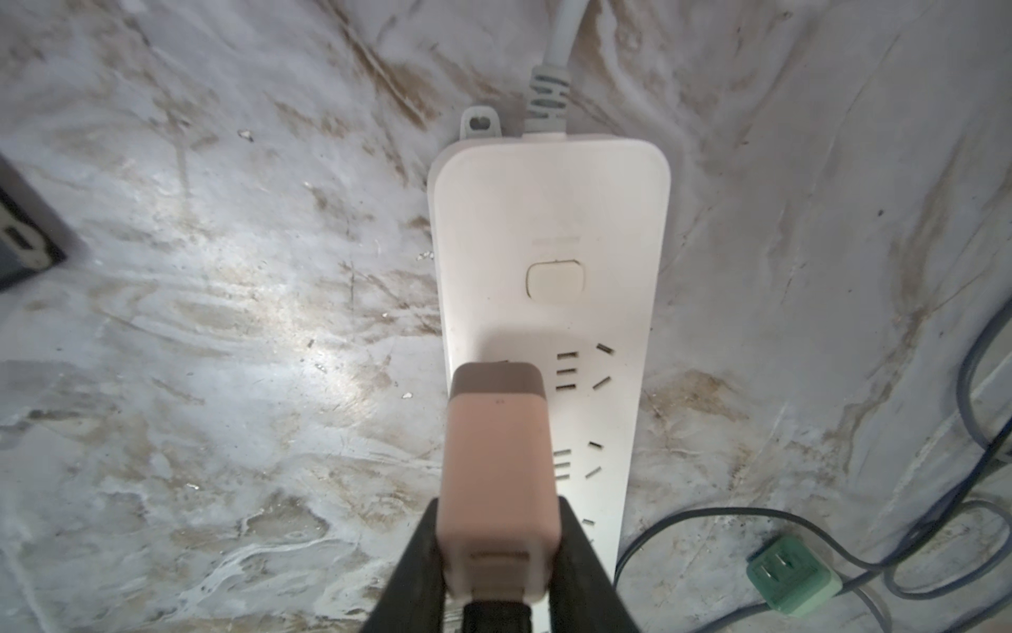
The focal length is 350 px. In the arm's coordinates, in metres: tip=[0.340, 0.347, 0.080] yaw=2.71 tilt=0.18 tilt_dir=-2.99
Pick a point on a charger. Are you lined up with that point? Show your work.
Charger: pixel (496, 439)
Going straight down, the gripper lands at: (477, 380)
Error right in the image ≈ -0.001 m
Error up in the image ≈ 0.029 m, ignoring height (the point only appears below the landing spot because of the viewpoint)
Image right, in the arm's axes = (cos(yaw), sin(yaw)) = (cos(2.71), sin(2.71)) = (-0.908, 0.418)
Image up, in the arm's axes = (-sin(yaw), cos(yaw)) = (-0.418, -0.908)
Move = error right × image right + error up × image up = -0.001 × (-0.908, 0.418) + 0.029 × (-0.418, -0.908) = (-0.011, -0.027) m
Target = tip + move = (0.340, 0.347) + (-0.011, -0.027) = (0.329, 0.320) m
Length of the move = √((-0.011)² + (-0.027)²) = 0.029 m
Lined up (within 0.02 m)? 0.029 ≥ 0.02, so no
